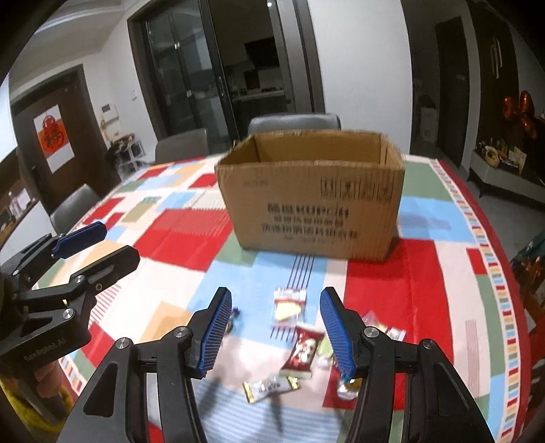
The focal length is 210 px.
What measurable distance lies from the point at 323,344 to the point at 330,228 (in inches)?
5.62

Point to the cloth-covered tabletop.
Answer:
(443, 273)

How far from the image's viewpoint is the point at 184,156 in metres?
0.871

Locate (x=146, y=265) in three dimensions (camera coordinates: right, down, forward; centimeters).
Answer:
(-26.0, 6.2, 36.6)

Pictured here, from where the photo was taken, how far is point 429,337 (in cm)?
18.4

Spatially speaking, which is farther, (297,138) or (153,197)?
(153,197)

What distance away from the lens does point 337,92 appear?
3.510 feet

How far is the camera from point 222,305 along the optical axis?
0.101m

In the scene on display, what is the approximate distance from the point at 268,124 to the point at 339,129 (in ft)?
0.891

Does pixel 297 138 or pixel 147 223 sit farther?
pixel 147 223

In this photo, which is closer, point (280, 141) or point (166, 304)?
point (166, 304)

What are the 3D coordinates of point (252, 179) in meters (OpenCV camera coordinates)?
(-0.027, -0.066, 0.246)

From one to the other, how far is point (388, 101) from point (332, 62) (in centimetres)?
42.3

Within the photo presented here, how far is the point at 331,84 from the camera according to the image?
104.7cm

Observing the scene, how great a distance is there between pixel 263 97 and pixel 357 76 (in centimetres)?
244.5

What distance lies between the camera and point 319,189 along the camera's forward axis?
0.754 ft

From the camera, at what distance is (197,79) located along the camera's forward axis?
130.7 cm

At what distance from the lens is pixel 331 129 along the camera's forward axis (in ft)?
2.139
